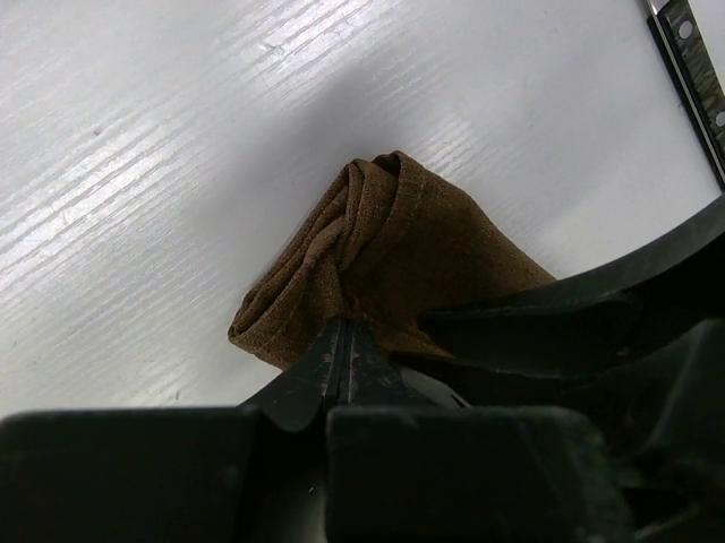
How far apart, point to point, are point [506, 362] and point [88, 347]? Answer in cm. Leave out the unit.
14.5
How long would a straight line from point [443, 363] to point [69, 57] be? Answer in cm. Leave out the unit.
14.1
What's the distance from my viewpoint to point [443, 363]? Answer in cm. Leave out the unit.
12.6
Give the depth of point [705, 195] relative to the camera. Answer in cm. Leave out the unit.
21.7
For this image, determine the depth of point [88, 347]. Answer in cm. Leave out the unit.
15.7
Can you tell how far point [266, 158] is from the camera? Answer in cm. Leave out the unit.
15.3
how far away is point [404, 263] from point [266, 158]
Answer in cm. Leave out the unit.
6.0
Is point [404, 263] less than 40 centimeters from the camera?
yep
